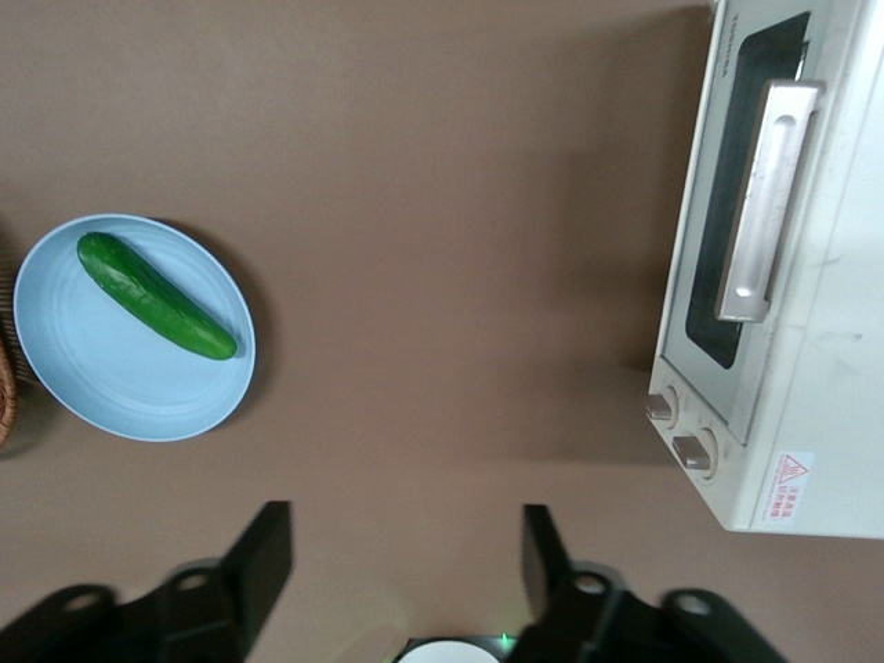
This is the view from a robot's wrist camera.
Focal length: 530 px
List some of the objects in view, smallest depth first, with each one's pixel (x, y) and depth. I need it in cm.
white toaster oven: [767, 387]; 31.9 cm
green cucumber: [112, 264]; 46.5 cm
brown wicker basket: [8, 401]; 51.1 cm
light blue plate: [97, 359]; 52.9 cm

